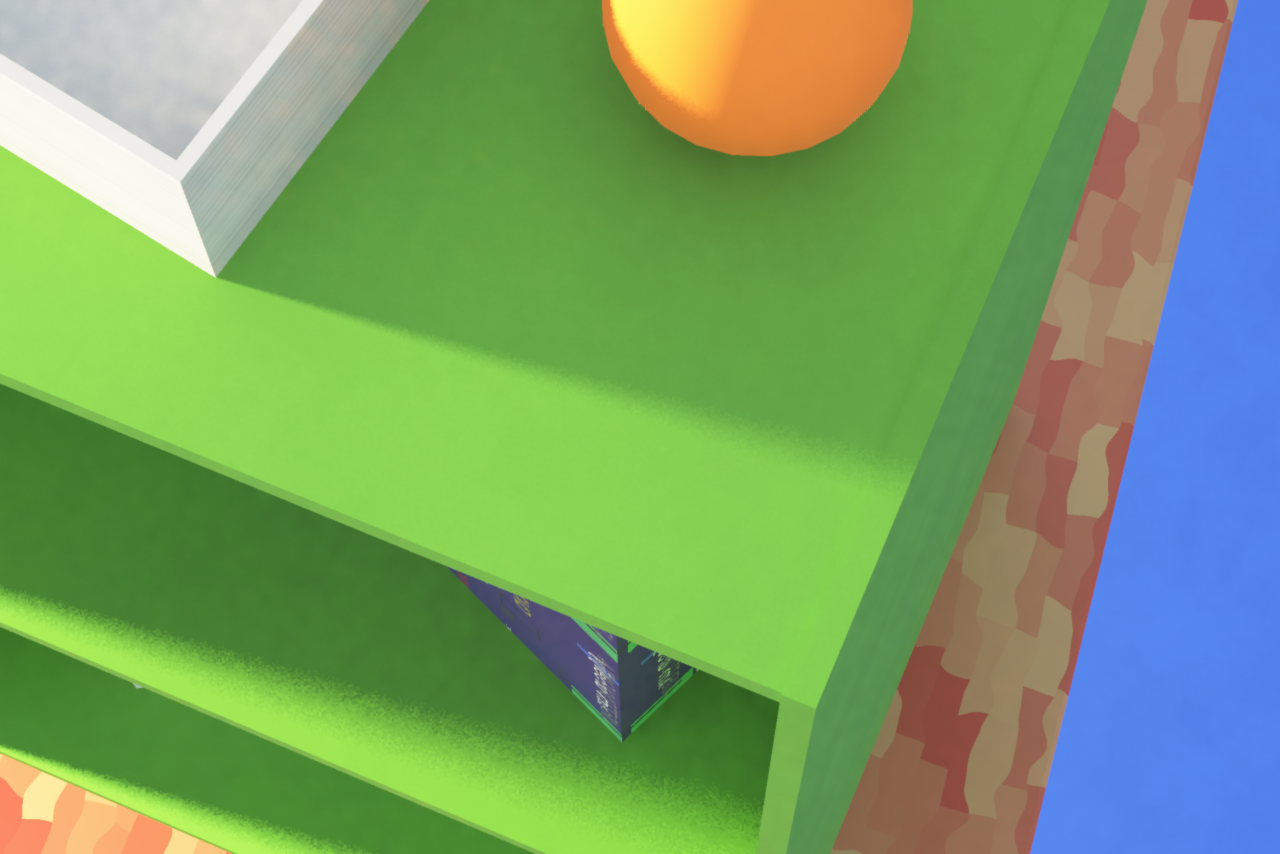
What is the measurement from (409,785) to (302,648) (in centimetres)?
5.2

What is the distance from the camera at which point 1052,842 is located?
1782mm

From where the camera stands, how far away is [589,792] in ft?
2.555

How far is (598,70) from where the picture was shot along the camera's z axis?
569 millimetres

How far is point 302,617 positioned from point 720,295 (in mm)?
285

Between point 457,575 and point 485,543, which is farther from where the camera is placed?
point 457,575

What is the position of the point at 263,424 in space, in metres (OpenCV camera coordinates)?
(-0.075, -0.001, 0.541)

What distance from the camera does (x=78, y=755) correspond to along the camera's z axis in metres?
1.050

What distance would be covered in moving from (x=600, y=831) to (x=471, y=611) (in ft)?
0.250

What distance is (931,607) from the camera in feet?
3.531

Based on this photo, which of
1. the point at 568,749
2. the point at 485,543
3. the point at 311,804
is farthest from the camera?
the point at 311,804

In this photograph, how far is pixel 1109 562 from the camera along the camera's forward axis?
6.073 ft

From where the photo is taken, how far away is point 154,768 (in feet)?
3.438

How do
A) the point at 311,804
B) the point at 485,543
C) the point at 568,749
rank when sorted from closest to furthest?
the point at 485,543 → the point at 568,749 → the point at 311,804

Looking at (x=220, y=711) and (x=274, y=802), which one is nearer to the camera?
(x=220, y=711)

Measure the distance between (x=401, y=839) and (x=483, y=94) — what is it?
1.724 ft

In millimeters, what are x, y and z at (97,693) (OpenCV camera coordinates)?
(-212, 104, 1059)

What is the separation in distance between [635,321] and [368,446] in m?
0.060

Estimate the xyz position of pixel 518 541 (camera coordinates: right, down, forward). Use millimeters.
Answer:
(-24, 23, 532)

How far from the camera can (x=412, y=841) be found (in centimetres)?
103.7

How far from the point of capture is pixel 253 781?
104.6cm

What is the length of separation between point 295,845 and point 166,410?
1.712ft

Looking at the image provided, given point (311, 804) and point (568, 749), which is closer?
point (568, 749)
